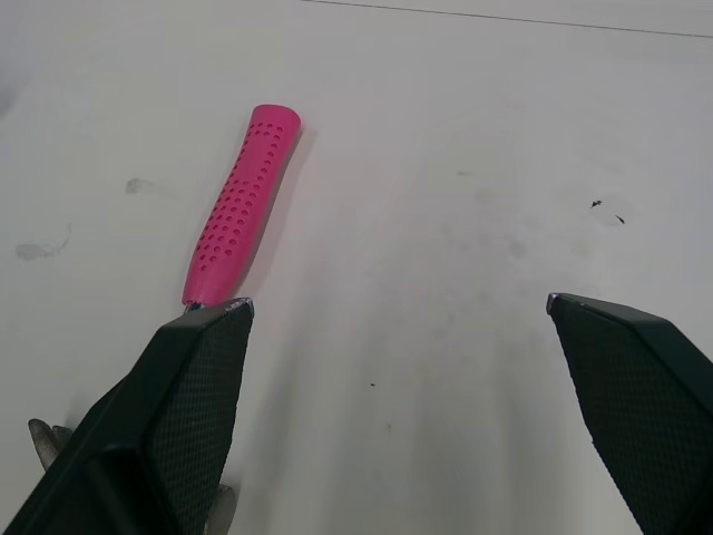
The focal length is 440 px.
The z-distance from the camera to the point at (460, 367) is 15.5 centimetres.
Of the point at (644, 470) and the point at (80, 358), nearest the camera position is the point at (644, 470).
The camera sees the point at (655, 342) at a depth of 6.8 centimetres.
